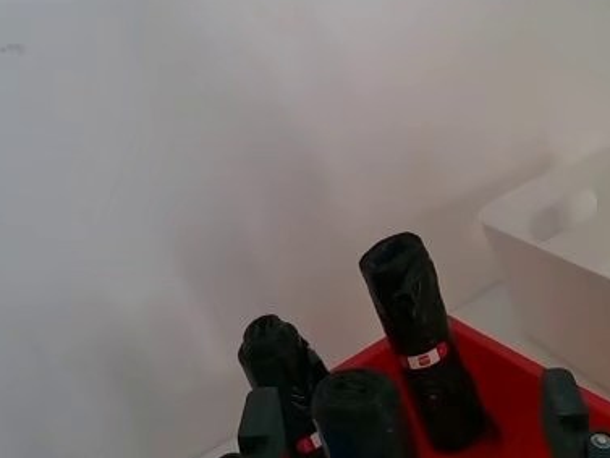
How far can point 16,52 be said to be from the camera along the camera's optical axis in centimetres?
44.3

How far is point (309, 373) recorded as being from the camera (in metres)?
0.373

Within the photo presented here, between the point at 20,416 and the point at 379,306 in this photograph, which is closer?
the point at 379,306

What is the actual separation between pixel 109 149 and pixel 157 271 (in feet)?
0.327

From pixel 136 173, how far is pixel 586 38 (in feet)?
1.499

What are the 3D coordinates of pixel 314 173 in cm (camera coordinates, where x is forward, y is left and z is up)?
(54.1, -0.9, 4.7)

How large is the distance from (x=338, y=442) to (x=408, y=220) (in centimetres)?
32.8

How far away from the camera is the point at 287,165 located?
53.1 cm

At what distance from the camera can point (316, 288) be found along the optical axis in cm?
56.7

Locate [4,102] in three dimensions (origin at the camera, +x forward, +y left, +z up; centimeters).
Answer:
(44.8, 20.0, 8.5)

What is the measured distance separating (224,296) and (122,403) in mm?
112

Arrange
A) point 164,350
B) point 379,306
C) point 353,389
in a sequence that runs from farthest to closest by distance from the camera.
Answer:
point 164,350 → point 379,306 → point 353,389

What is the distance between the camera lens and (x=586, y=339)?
1.451 feet

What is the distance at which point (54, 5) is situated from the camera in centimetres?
44.4

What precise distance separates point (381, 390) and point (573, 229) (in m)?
0.359

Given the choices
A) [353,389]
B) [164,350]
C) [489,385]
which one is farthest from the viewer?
[164,350]

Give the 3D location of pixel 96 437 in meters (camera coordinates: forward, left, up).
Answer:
(0.524, 0.159, -0.160)

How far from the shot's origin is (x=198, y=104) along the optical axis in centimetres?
49.3

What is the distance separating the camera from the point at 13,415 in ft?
1.632

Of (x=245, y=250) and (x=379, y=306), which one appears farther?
(x=245, y=250)

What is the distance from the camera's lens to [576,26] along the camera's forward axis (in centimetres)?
60.7

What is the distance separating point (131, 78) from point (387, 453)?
32.3 cm
